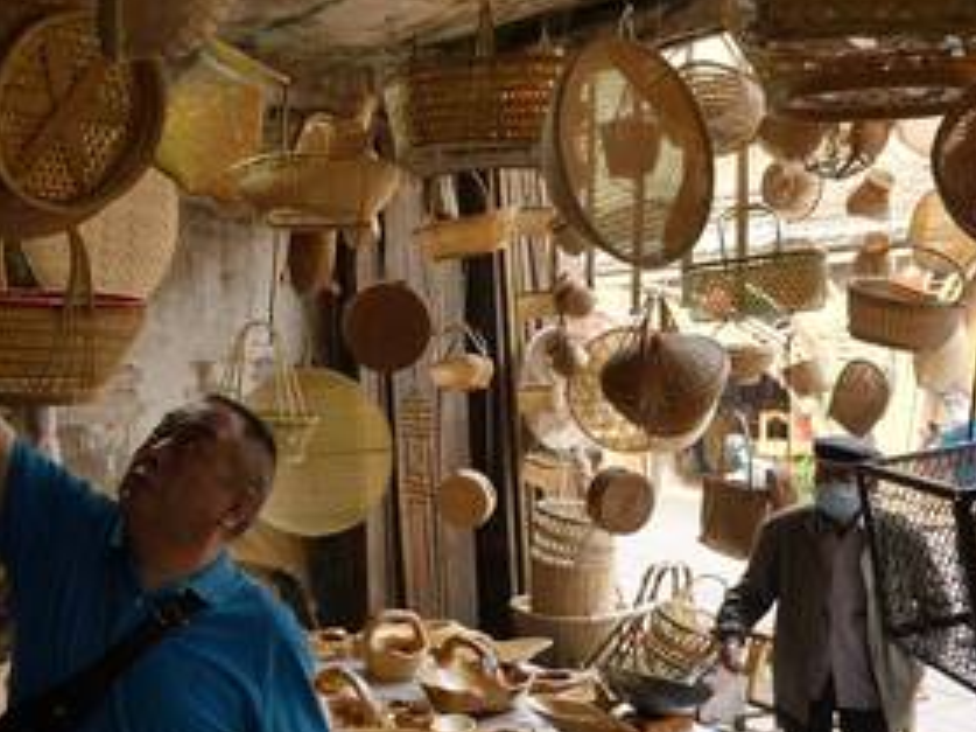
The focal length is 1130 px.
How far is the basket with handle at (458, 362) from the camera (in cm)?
500.4
